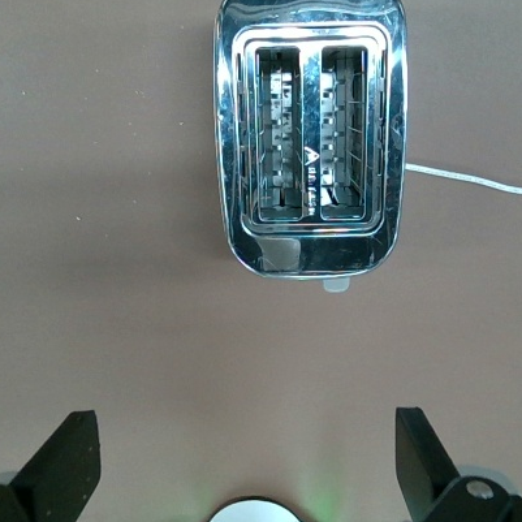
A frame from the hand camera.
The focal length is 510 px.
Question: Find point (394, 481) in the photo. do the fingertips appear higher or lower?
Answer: Higher.

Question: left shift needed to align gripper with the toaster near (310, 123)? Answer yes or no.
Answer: No.

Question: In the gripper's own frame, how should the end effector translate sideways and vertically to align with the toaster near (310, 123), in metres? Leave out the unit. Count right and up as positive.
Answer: 0.037, 0.121

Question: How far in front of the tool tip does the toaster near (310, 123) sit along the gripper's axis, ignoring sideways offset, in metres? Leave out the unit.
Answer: 0.255

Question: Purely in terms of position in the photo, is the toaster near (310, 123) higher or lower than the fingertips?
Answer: Higher.

